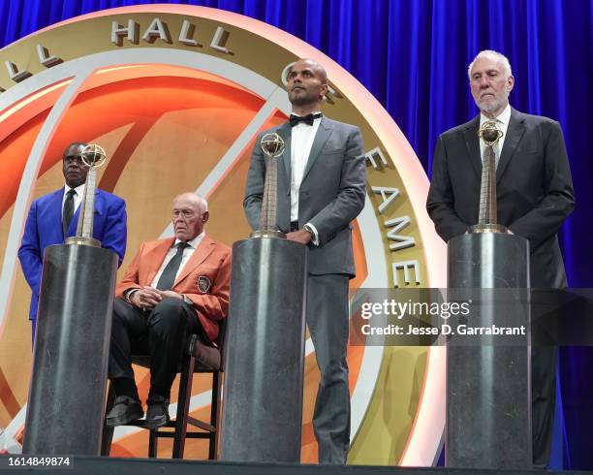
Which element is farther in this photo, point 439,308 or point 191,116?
point 191,116

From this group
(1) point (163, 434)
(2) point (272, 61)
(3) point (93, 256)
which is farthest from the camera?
(2) point (272, 61)

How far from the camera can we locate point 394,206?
14.8 ft

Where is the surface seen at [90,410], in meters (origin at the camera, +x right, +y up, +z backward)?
(-0.55, -0.46, -2.47)

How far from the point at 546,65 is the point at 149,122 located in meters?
2.16

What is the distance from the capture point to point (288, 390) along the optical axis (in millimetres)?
2336

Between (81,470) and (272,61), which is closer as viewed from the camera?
(81,470)

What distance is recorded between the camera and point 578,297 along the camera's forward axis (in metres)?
2.49

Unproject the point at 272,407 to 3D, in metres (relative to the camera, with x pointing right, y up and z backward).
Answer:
(-0.06, -0.42, -2.31)

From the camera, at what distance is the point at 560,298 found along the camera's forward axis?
2.46 metres

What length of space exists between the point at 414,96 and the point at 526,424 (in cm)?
265

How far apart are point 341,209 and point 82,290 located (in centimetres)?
95

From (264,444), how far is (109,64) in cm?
340

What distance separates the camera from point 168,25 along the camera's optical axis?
5.10 metres

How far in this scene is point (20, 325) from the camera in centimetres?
503

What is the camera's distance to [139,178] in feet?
16.8

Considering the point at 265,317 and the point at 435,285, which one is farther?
the point at 435,285

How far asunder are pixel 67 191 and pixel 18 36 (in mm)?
1891

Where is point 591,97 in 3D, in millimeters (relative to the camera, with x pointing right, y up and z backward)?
(1418, 673, -4449)

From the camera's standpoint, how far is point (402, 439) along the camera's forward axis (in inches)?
165

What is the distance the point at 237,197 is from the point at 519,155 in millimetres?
2178

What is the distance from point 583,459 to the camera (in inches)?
103

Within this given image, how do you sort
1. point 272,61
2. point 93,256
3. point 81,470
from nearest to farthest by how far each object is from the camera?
point 81,470
point 93,256
point 272,61
